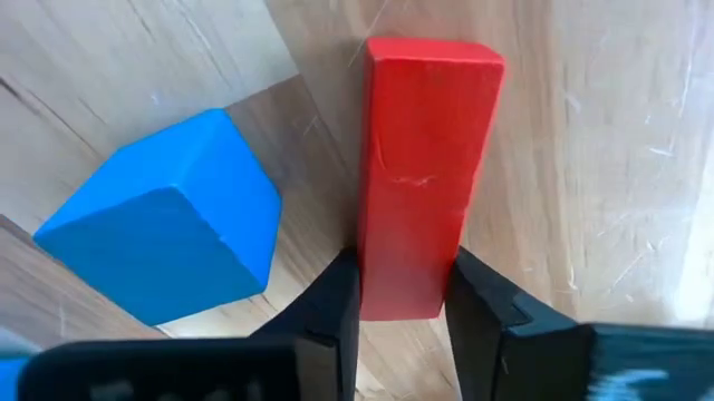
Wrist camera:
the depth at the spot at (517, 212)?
100mm or so.
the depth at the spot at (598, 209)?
101mm or so.
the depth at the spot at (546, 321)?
64mm or so.
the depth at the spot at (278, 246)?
102mm or so.
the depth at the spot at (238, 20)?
67mm or so.
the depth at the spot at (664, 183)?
97mm or so.
